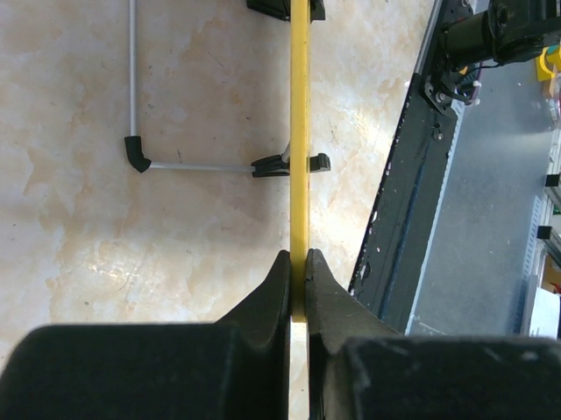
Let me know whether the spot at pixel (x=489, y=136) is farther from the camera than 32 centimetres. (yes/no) yes
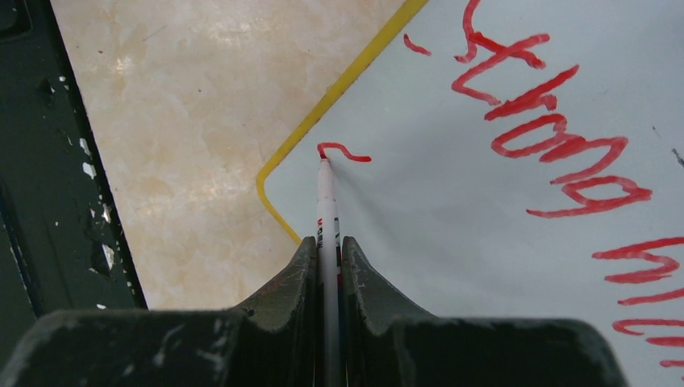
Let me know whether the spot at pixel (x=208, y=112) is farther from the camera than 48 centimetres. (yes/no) no
